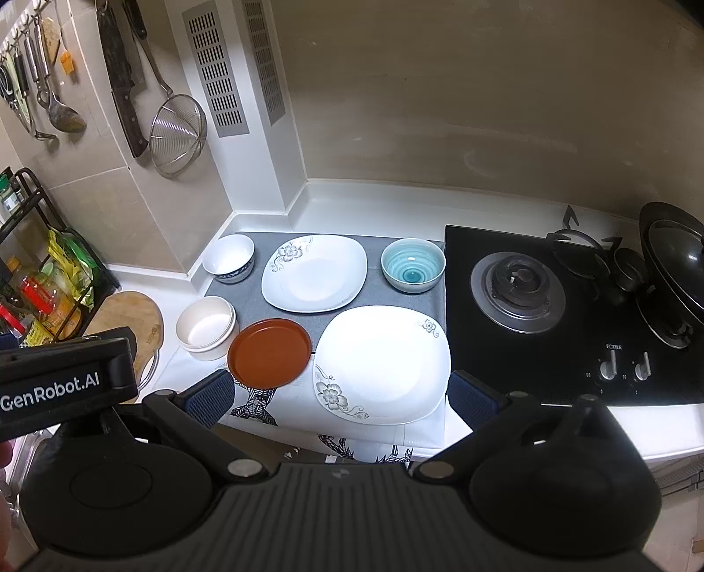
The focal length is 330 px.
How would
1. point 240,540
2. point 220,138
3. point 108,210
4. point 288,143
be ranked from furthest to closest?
point 288,143, point 220,138, point 108,210, point 240,540

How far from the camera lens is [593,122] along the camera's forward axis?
499 millimetres

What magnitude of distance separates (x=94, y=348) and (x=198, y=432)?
6.4 cm

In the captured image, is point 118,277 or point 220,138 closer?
point 220,138

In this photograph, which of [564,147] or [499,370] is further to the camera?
[564,147]

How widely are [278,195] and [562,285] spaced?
2.201 ft

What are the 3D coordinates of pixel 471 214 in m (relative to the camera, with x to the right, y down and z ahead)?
(0.310, -0.208, 0.765)

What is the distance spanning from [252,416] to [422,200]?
636 millimetres

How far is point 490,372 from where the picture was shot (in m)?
0.500

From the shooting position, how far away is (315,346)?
56.9 centimetres

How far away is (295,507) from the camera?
46mm

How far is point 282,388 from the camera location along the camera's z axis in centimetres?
51.8

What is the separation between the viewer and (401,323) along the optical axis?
572 millimetres

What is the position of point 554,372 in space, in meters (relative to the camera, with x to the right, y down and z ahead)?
(0.359, 0.132, 0.478)

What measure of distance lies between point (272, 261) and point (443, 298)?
362 millimetres

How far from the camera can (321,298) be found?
62.8cm

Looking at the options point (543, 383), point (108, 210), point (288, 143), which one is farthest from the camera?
point (288, 143)

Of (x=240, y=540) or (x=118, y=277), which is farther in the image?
(x=118, y=277)

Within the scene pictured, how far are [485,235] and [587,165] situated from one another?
0.332m

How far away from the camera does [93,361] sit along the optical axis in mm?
91

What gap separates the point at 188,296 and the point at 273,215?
28.0 centimetres

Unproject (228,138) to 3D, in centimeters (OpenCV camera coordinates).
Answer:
(-26.2, -34.6, 62.1)

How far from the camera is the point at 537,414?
0.246ft
